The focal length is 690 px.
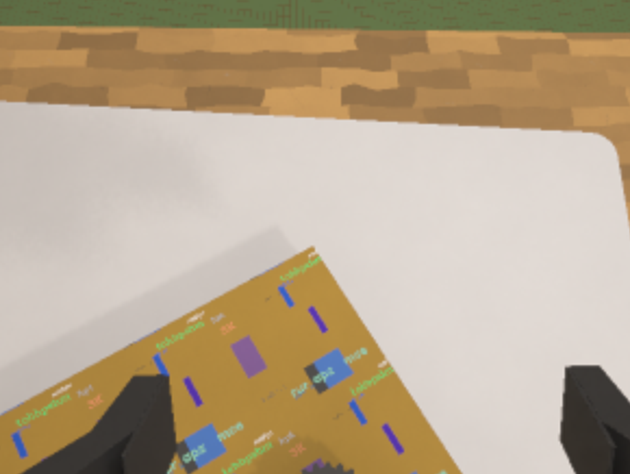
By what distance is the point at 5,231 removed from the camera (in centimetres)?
37.4

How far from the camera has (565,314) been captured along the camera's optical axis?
35.1 centimetres

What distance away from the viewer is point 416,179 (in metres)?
0.386

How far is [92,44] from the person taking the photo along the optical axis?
0.428 metres

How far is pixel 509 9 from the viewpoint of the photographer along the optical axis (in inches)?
59.31

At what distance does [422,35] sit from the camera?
43.2 cm

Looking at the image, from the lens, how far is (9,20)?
4.876ft

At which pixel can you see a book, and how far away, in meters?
[255,431], 0.306 meters

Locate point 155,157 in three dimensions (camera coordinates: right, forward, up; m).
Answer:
(-0.087, 0.393, 0.044)

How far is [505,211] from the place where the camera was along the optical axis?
377mm

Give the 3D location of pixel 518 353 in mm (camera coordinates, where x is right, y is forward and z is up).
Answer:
(102, 343, -59)
